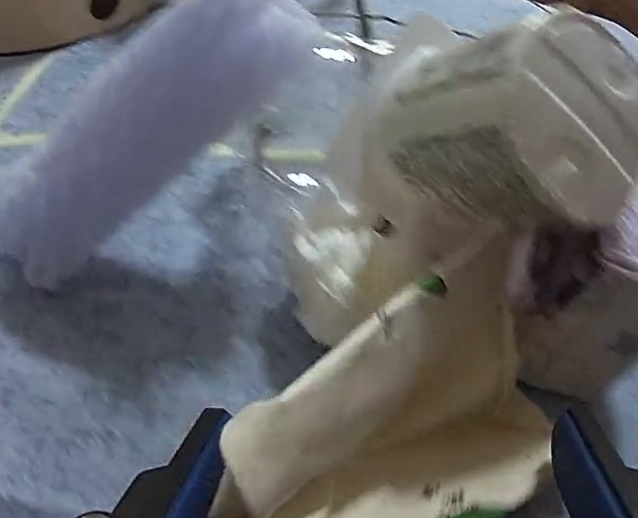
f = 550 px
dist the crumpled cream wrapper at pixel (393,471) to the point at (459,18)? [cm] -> approximately 32.5 centimeters
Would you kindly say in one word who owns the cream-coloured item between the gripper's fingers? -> Unknown
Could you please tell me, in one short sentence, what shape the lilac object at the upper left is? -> It is long and roughly cylindrical.
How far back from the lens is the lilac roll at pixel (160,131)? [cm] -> approximately 12.9 centimeters
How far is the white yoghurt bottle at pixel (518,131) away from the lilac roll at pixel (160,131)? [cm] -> approximately 8.3 centimeters
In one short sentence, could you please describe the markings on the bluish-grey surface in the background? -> It has pale yellow lines on it.
